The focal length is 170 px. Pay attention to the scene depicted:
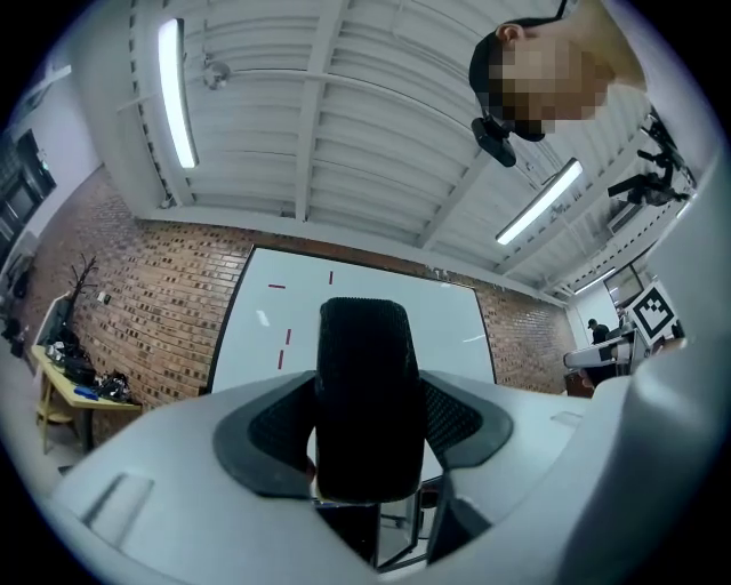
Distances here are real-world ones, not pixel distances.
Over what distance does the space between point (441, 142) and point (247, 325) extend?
1.916 meters

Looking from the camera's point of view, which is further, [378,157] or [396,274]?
[378,157]

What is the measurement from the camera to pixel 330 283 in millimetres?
681

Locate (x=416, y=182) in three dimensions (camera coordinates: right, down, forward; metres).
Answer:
(0.518, -1.110, 1.548)

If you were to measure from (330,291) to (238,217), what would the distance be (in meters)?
1.698

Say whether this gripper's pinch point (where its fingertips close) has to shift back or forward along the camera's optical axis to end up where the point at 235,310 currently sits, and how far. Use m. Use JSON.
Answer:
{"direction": "forward", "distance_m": 0.408}

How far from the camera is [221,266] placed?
1.238 metres

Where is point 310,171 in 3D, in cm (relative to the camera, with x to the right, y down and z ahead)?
(-51.3, -110.7, 137.4)

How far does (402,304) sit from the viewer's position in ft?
2.418

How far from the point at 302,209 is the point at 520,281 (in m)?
4.145

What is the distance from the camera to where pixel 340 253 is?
5.536ft

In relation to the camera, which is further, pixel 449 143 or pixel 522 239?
pixel 522 239

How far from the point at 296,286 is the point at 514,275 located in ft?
12.951

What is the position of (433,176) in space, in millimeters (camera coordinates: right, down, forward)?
(684, -1153, 1482)

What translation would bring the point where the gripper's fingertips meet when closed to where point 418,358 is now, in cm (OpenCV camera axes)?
(20.2, 21.3, 53.0)

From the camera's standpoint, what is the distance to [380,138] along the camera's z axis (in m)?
1.197

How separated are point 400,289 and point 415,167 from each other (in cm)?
138.2

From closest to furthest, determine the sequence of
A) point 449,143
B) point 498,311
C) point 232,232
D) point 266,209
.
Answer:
point 449,143 < point 232,232 < point 266,209 < point 498,311

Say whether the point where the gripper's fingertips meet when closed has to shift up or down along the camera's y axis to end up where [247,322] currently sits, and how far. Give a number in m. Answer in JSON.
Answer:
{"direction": "down", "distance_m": 0.055}

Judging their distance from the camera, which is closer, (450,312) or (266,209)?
(450,312)

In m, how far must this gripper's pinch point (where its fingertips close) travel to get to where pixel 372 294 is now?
0.608

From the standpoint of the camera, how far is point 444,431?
0.080 m

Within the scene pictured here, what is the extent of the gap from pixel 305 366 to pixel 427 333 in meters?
0.504

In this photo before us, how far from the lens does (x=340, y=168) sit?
1.435m

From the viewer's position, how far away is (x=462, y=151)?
1.215m

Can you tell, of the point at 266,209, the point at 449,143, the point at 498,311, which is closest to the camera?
the point at 449,143

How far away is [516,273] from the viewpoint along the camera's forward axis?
2.802m
